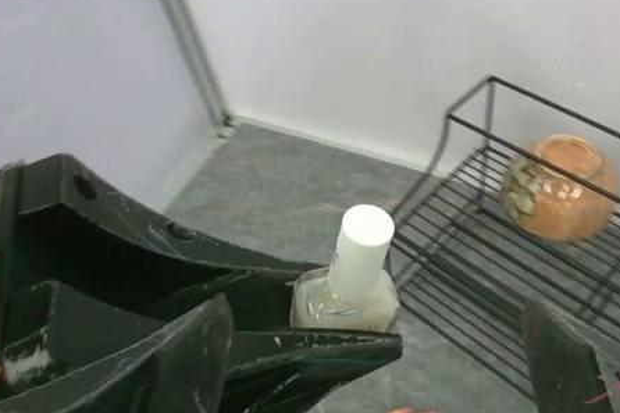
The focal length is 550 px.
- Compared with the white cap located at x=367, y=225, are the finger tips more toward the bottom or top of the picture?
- Bottom.
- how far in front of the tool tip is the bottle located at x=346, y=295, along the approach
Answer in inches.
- 0.8 in.
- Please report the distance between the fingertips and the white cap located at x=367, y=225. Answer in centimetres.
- 2.7 cm.
